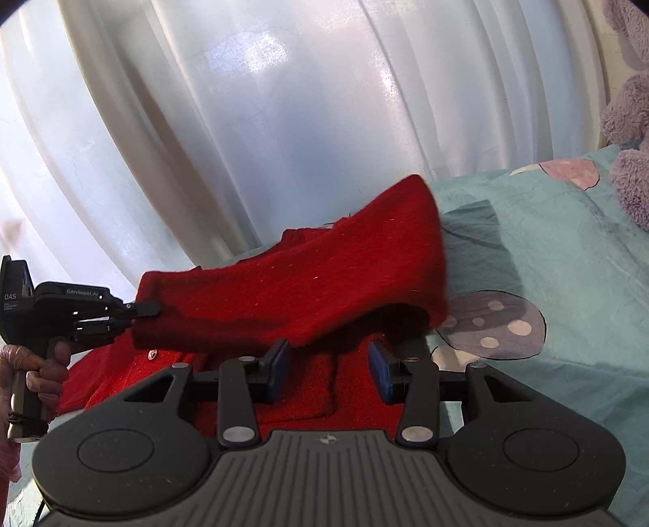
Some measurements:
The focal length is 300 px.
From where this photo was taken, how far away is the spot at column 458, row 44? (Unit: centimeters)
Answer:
The spot at column 458, row 44 has a depth from the camera of 32.1 cm.
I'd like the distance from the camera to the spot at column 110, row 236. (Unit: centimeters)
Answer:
The range from the camera to the spot at column 110, row 236 is 52.6 cm.
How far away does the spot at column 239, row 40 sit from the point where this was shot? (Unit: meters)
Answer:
In camera coordinates, the spot at column 239, row 40 has a depth of 0.342 m.
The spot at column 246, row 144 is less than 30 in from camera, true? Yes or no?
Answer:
yes
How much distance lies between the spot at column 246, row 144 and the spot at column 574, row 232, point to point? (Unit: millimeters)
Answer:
Going straight from the spot at column 246, row 144 to the spot at column 574, row 232 covers 474 mm.
